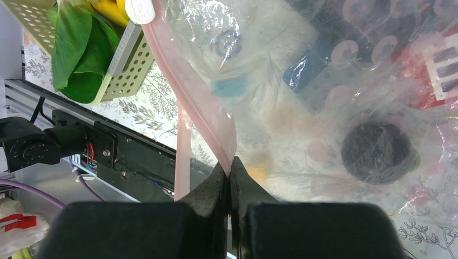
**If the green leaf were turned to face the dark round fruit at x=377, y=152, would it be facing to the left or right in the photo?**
right

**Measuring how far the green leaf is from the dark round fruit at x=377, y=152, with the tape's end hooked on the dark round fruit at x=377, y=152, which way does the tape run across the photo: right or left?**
left

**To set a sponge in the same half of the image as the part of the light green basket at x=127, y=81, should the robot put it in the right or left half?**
left

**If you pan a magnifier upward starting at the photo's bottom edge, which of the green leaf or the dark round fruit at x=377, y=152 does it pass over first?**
the dark round fruit

